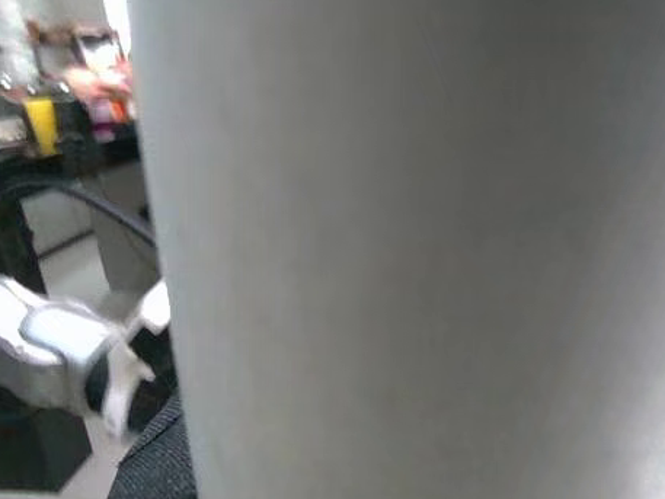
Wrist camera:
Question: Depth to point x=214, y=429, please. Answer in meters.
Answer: 0.055 m.

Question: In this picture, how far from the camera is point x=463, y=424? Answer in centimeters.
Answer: 4.5 cm.

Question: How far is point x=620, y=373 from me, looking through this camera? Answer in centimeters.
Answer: 4.4 cm.

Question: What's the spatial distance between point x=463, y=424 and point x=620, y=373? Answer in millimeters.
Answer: 12 mm.

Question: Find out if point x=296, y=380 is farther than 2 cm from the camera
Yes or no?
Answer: Yes.

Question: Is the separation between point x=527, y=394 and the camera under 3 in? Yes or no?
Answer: Yes.

